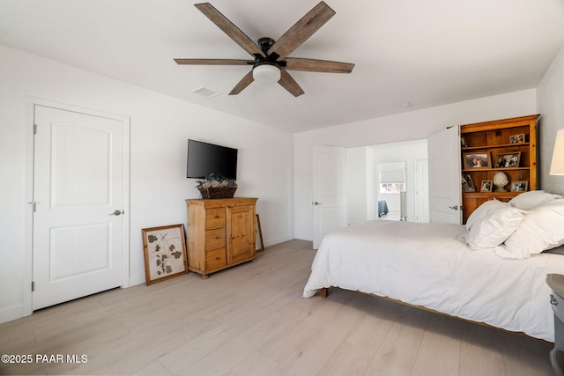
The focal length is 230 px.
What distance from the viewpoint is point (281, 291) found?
2695mm

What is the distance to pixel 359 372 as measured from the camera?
58.4 inches

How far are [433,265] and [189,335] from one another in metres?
2.05

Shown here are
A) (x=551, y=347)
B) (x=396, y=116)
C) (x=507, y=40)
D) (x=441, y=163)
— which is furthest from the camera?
(x=396, y=116)

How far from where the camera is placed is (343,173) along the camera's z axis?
4758mm

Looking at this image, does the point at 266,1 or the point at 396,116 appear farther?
the point at 396,116

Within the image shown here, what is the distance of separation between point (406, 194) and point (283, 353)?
6.89 metres

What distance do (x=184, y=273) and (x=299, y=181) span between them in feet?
10.2

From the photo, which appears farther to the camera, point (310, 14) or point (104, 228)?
point (104, 228)

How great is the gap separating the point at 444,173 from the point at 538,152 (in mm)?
1036

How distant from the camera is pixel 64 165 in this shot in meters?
2.48

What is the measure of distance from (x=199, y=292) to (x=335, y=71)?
2.73 metres

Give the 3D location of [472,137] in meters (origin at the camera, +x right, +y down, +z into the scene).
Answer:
(2.92, -0.77, 3.56)

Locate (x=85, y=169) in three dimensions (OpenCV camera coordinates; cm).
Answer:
(-220, -21, 262)

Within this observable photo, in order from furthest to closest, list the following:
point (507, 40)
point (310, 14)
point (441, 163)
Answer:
point (441, 163)
point (507, 40)
point (310, 14)

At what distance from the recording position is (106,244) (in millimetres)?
2748

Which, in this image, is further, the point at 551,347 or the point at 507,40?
the point at 507,40

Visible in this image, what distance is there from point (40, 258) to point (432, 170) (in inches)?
201

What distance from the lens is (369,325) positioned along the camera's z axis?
201cm

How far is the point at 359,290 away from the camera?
87.4 inches

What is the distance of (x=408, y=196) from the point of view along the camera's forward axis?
285 inches

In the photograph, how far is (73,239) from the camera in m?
2.53

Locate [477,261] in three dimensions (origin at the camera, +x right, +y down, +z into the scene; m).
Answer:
(1.44, 0.55, 1.72)
